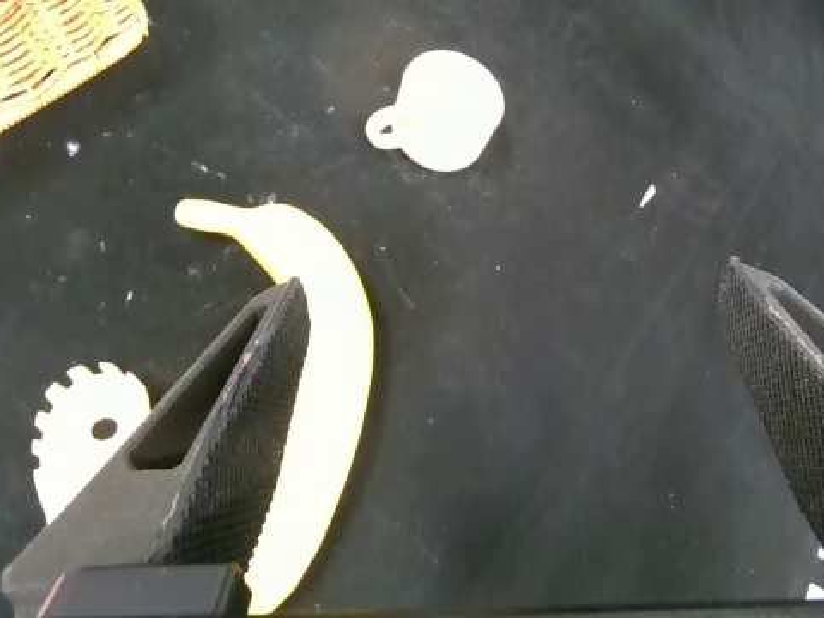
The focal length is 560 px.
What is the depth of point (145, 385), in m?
0.234
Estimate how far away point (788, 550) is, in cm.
30.6
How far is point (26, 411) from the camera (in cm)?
21.8
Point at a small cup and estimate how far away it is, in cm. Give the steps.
Pixel: (438, 122)
Edge pixels: (410, 159), (471, 59)
Size in the image = √((471 - 410)² + (159 - 59)²) = 117 px
True size ≈ 6.3 cm
Distance = focal length × true size / size in the image = 560 × 6.3 / 117 = 30.2 cm
